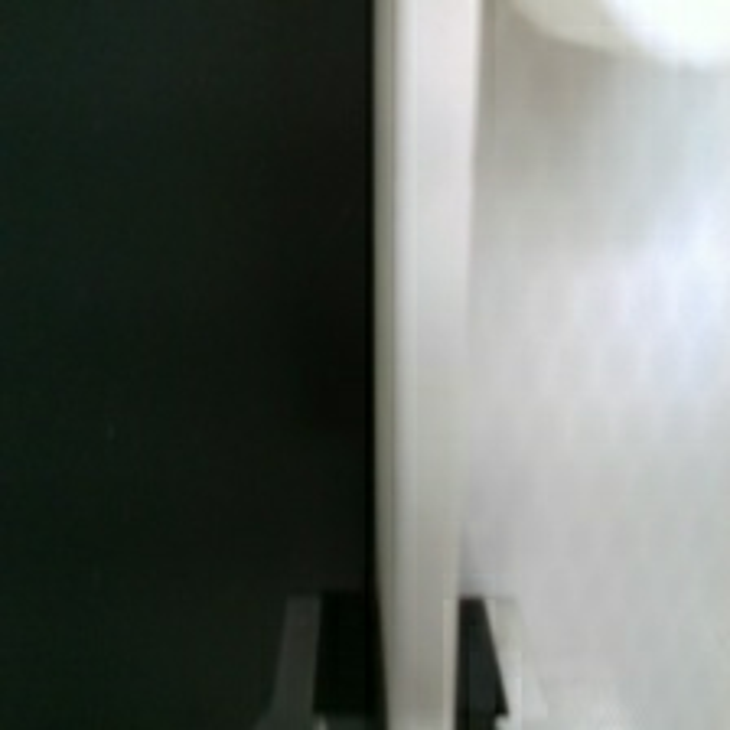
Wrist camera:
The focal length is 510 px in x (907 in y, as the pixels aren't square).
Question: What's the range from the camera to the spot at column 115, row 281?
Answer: 84 mm

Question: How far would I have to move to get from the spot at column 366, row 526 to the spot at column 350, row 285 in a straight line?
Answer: 27 mm

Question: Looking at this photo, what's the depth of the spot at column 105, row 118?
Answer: 79 mm

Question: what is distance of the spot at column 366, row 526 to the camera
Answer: 96 mm

